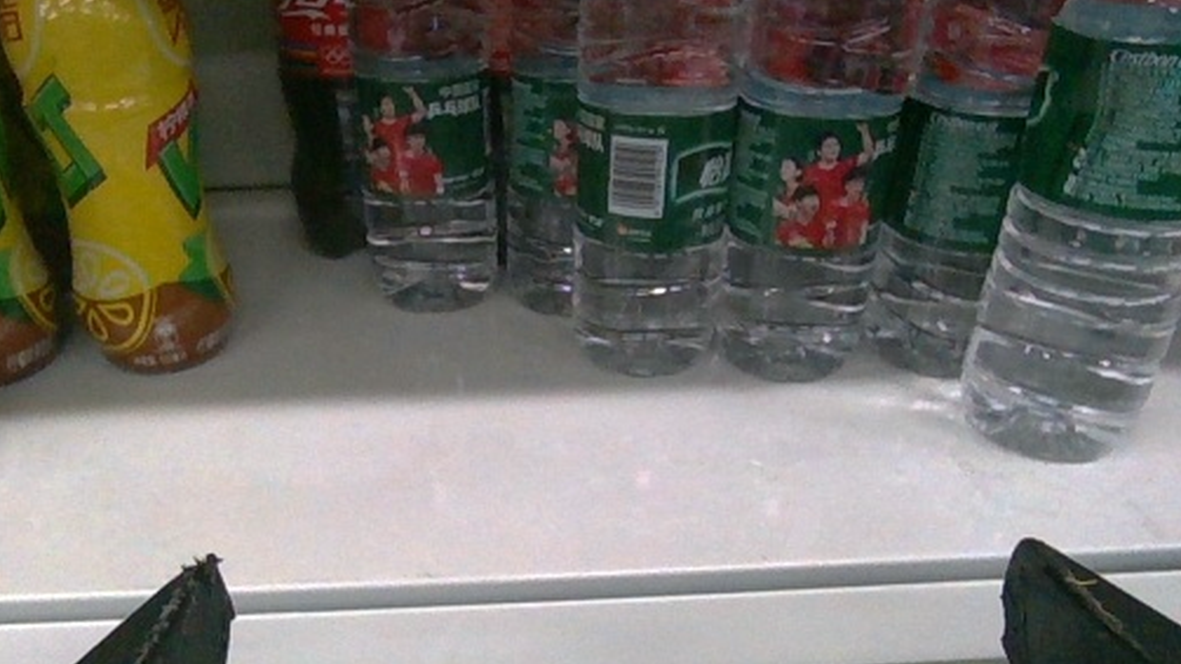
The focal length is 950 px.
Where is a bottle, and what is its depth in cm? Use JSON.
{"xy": [837, 5], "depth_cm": 32.9}
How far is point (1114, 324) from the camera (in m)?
0.319
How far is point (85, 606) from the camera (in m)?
0.299
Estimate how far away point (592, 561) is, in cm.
31.2
